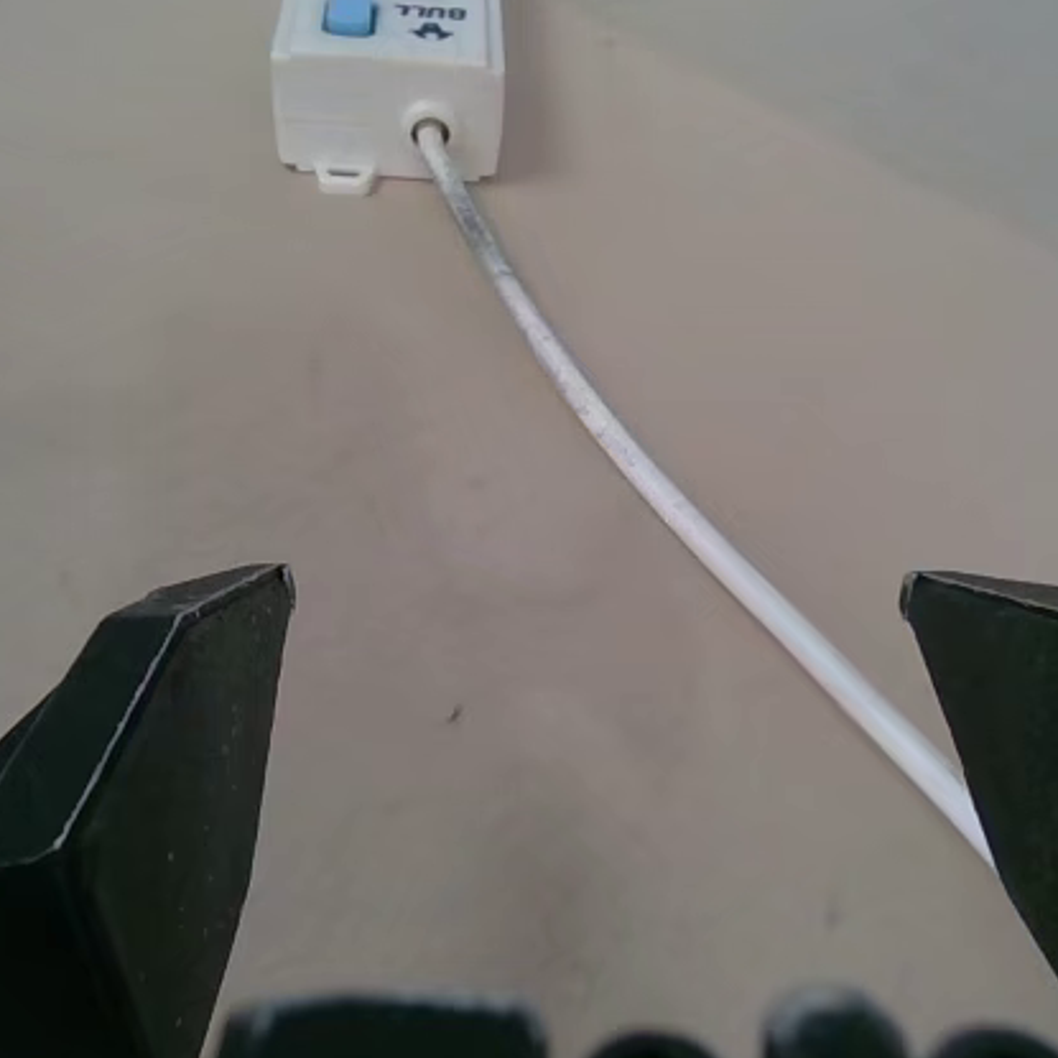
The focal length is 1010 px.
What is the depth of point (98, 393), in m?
0.21
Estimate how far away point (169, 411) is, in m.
0.21
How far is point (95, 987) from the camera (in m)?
0.06
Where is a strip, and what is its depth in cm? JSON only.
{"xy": [388, 14], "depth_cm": 25.0}
